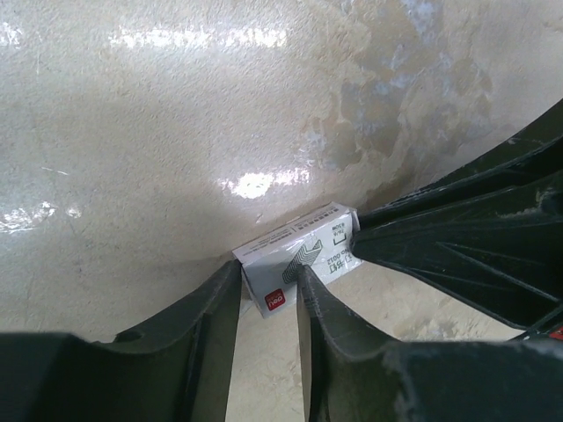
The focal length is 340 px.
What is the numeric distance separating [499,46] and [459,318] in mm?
178

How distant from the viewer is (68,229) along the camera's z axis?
0.400 feet

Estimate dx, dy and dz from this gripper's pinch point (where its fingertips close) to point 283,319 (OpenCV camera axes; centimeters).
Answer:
(0.6, 3.0, 2.8)

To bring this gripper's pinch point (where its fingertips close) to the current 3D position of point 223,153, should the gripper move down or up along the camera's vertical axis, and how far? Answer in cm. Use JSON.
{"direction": "up", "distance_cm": 4.9}

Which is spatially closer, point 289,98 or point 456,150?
point 289,98

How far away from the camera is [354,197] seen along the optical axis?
17.2 centimetres

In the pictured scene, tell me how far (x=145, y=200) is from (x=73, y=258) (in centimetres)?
3.4

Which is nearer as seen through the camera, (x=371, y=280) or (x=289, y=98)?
(x=289, y=98)

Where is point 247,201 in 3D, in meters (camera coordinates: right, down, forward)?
(-0.017, -0.005, 0.148)

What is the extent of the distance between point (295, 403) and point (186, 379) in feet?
0.520

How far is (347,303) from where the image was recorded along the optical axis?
19.2cm

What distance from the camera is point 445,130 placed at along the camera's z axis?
0.606ft

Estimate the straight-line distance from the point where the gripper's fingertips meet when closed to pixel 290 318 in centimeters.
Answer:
4.4

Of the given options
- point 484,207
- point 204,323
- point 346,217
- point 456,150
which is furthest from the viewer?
point 456,150

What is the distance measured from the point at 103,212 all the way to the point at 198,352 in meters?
0.079

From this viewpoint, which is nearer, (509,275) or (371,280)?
(509,275)

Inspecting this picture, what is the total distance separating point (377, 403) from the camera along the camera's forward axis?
0.125 ft

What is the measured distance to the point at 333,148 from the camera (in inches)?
6.25

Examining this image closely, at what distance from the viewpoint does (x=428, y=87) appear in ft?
0.563

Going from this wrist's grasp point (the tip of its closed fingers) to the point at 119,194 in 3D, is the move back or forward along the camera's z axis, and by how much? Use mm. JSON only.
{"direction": "back", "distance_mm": 22}

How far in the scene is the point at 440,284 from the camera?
14.9 centimetres

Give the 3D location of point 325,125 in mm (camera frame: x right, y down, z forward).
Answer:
(17, -40, 153)

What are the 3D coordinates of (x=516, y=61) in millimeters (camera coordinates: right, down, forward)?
(130, -86, 192)

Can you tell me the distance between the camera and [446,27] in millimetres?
165

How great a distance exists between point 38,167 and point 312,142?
0.104 meters

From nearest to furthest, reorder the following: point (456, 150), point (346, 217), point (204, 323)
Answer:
point (204, 323), point (346, 217), point (456, 150)
